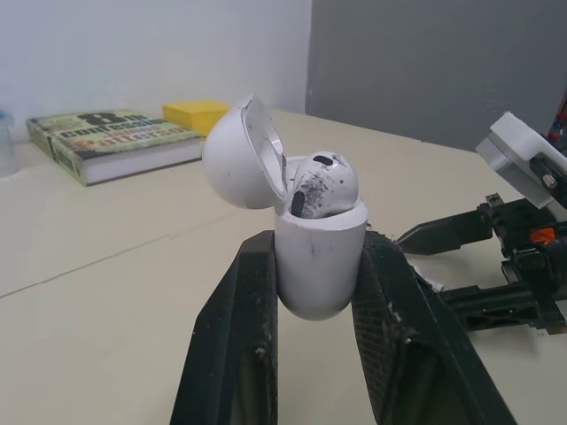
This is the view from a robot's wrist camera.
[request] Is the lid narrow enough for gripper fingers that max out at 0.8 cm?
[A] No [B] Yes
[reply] A
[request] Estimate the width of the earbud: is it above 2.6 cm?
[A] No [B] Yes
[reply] A
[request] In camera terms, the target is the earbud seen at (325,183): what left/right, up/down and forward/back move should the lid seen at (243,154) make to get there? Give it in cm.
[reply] 1.6 cm to the right, 0.5 cm down, 0.4 cm forward.
